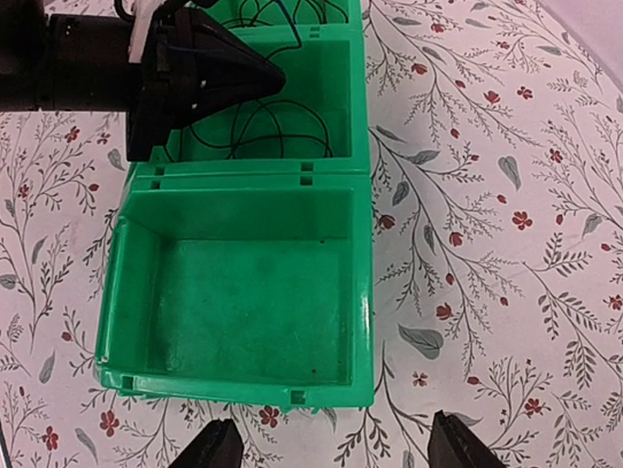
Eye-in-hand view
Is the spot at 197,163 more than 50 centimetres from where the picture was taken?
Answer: no
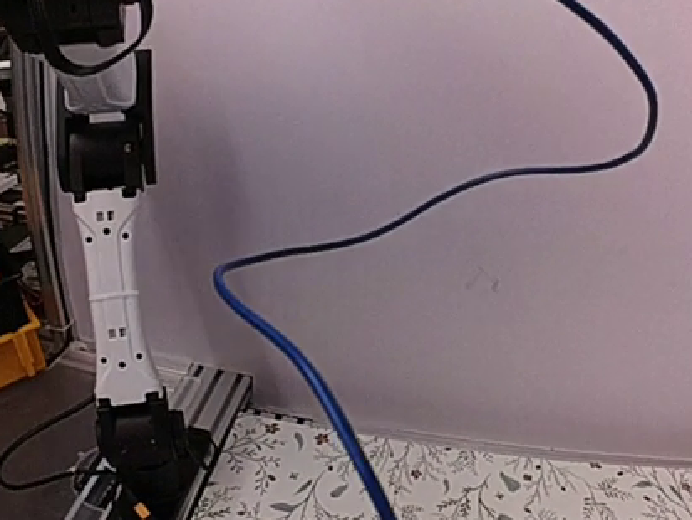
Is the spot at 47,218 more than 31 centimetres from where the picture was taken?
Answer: yes
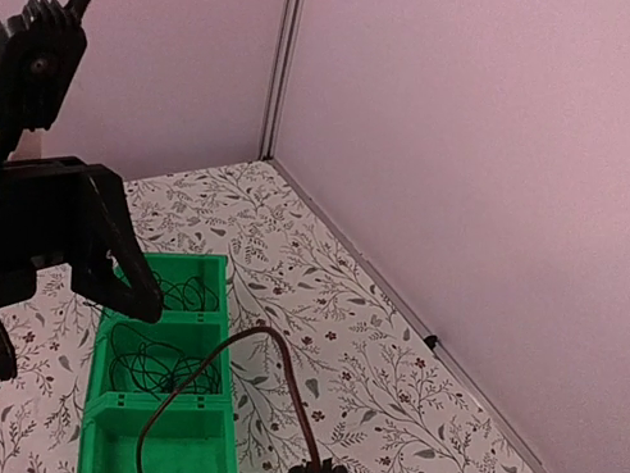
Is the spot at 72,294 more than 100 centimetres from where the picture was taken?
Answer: no
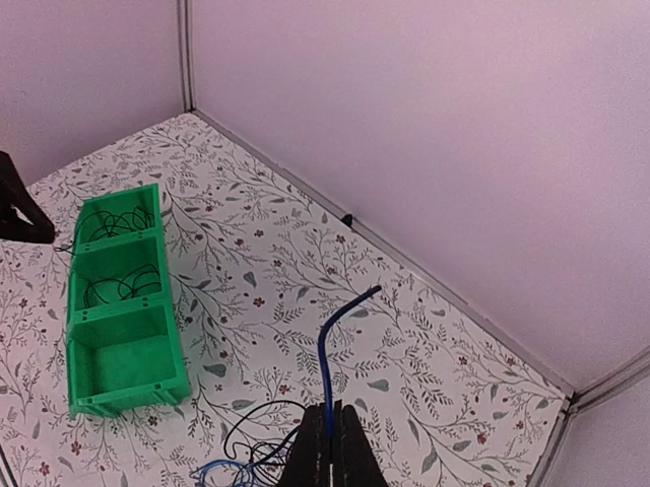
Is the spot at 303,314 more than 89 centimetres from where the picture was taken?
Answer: no
